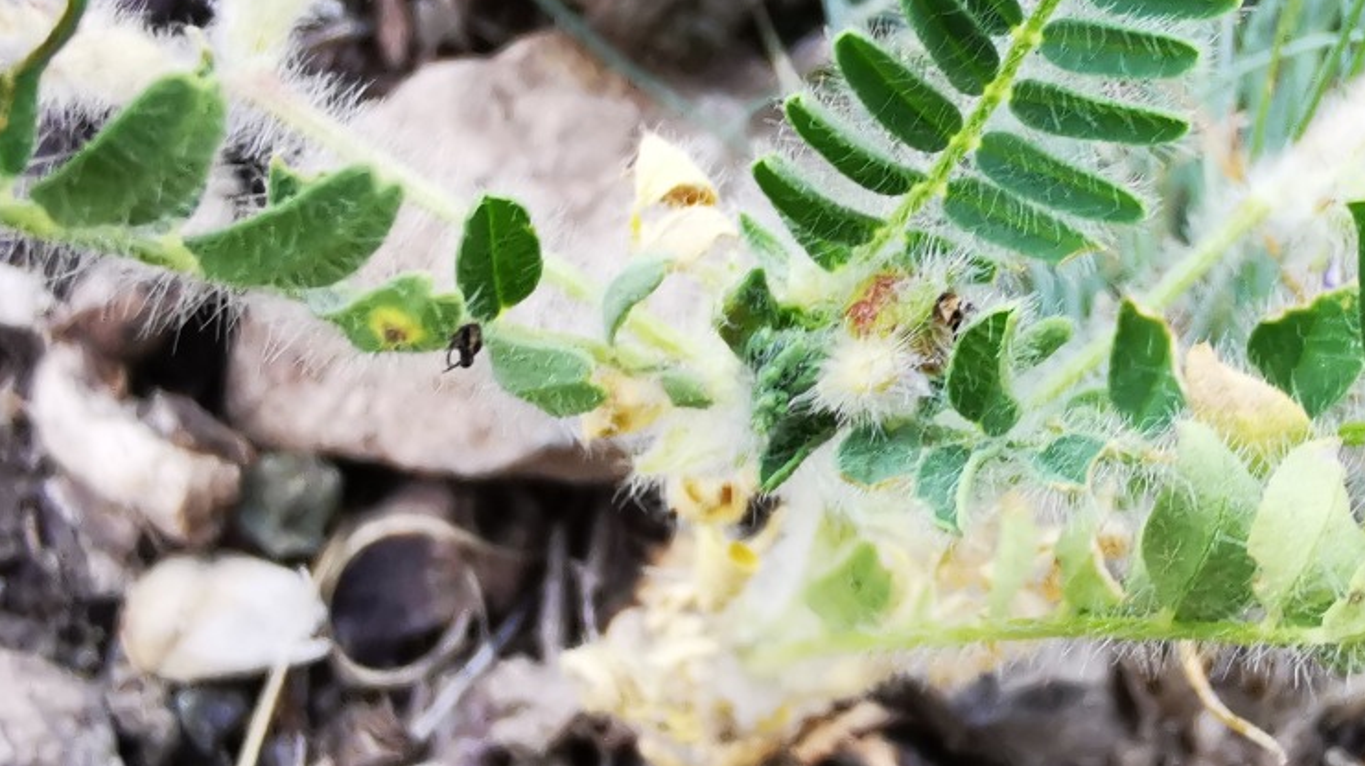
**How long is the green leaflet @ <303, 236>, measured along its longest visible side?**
about 0.013 m

